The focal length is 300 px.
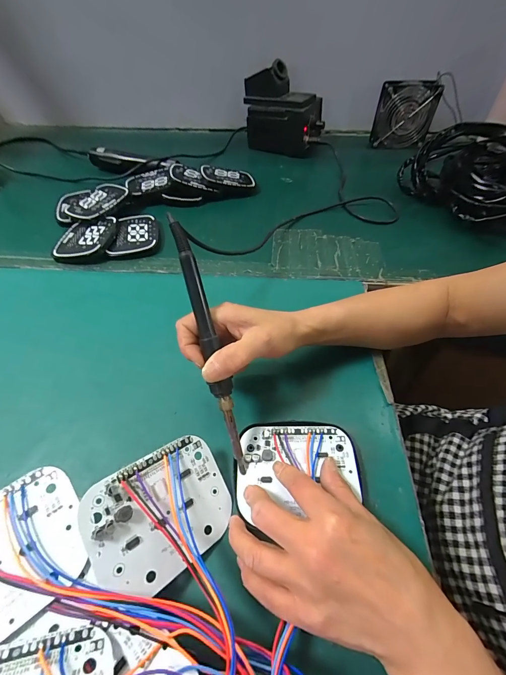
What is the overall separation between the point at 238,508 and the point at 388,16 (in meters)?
0.794

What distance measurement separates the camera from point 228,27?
528 mm

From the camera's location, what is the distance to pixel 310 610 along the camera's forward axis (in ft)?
0.594

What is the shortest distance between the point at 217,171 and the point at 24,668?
0.667 metres

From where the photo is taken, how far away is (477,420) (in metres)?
0.411

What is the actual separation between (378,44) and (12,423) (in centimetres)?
86.9

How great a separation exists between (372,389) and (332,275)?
18.8 centimetres

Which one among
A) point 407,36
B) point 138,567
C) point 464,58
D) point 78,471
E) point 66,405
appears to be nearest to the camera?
point 138,567

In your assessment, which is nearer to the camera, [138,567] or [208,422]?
[138,567]

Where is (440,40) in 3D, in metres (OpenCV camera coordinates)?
(0.397, -0.629, 0.640)

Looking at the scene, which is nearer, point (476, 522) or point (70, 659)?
point (70, 659)

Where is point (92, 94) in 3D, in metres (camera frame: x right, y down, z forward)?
(-0.422, -0.638, 0.793)

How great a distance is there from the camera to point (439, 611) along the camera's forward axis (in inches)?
6.59

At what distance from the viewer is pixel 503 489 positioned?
303 millimetres

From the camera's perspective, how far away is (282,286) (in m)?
0.437

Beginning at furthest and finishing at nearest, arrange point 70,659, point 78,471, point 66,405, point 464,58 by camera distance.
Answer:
point 464,58, point 66,405, point 78,471, point 70,659

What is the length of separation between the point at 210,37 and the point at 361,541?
2.575ft

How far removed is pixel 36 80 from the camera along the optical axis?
0.795 meters

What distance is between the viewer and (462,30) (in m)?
0.636

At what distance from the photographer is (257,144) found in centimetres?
71.6

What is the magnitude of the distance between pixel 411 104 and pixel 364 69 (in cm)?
12.7

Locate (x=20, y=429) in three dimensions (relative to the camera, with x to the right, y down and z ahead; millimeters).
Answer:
(-228, 90, 296)
